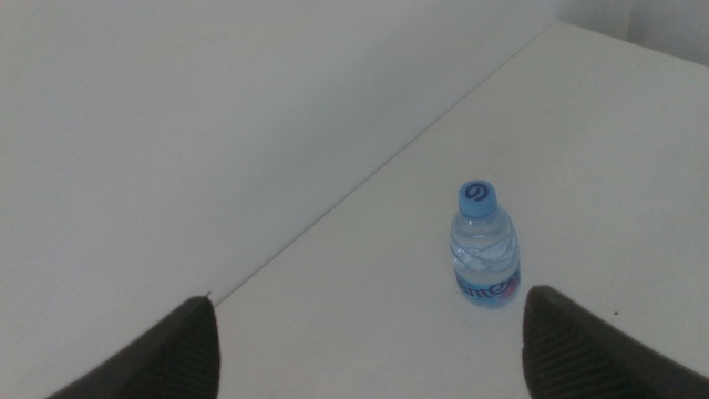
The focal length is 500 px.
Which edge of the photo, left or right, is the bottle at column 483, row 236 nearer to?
right
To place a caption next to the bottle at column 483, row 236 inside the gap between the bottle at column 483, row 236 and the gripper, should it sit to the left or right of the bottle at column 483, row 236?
left
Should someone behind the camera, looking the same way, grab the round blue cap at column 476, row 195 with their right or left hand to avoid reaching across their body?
right
